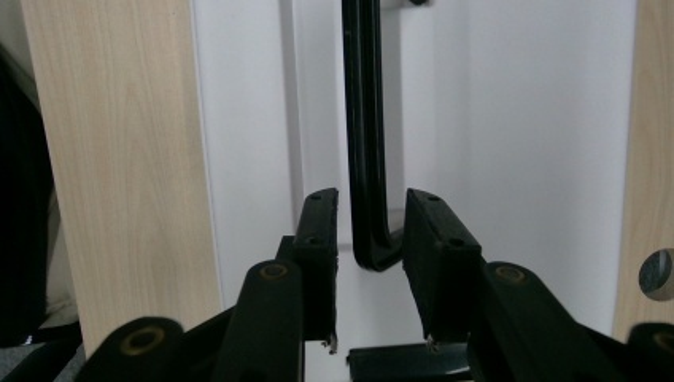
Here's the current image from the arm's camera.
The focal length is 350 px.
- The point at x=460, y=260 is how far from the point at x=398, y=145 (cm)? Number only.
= 21.5
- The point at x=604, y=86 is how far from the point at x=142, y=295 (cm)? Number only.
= 42.7
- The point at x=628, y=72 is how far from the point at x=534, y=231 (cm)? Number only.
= 15.2
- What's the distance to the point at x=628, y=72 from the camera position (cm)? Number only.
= 28.6
